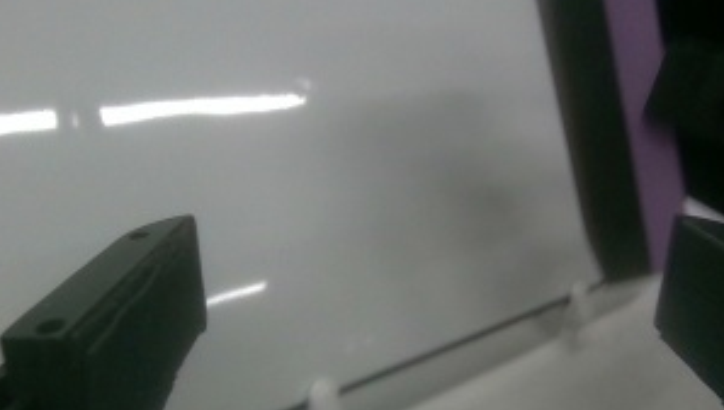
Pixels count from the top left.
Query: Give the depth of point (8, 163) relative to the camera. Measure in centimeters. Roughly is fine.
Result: 16 centimeters.
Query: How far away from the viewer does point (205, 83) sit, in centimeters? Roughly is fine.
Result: The camera is 19 centimeters from point (205, 83).
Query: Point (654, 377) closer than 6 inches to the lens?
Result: No
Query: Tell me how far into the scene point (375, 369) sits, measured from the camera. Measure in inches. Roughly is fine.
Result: It's roughly 9 inches from the lens.
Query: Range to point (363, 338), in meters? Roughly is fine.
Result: It's about 0.22 meters away.
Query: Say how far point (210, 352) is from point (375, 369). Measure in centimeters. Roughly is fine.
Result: Approximately 7 centimeters.
